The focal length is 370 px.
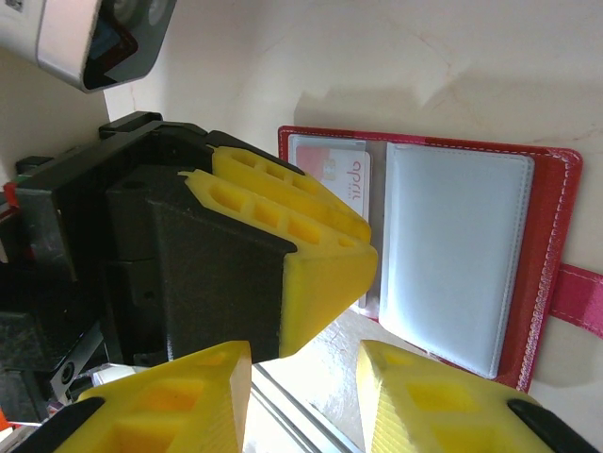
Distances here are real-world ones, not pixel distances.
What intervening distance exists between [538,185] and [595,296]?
4.1 cm

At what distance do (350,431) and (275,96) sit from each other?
0.226m

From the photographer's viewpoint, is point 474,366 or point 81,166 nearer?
point 81,166

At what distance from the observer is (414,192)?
0.161m

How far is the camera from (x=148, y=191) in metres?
0.097

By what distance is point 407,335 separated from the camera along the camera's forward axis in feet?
0.588

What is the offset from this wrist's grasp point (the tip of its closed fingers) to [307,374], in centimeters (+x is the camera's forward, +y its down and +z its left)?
(18.1, 7.6, -0.5)

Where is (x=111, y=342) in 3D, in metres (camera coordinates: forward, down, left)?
(0.115, 0.036, 0.059)

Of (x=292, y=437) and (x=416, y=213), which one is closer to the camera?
(x=416, y=213)

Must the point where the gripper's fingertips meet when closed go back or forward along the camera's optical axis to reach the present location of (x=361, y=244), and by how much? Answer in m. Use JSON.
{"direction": "forward", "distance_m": 0.023}

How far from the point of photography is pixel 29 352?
0.297 ft

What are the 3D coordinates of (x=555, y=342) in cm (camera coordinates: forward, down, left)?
(13.7, 4.3, -9.6)

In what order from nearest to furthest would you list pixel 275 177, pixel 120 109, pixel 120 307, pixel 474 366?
pixel 120 307
pixel 275 177
pixel 474 366
pixel 120 109

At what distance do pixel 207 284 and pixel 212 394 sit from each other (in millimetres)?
37

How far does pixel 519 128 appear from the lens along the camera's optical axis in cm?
13.1

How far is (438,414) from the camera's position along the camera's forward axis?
0.059 m

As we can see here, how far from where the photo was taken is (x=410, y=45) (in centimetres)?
15.6

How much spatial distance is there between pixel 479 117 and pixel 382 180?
0.049m

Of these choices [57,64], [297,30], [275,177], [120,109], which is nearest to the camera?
[57,64]

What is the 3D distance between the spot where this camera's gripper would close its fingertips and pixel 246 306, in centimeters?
2.1

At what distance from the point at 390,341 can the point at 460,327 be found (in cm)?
5.3

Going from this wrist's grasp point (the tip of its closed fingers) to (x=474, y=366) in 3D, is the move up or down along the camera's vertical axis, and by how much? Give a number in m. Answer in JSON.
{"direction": "down", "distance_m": 0.026}

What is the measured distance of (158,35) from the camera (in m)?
0.120

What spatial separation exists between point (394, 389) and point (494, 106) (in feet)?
0.379

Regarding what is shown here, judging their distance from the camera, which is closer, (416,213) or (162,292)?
(162,292)

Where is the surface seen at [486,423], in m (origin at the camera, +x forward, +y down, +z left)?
(0.057, 0.031, -0.029)

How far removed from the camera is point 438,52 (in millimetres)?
148
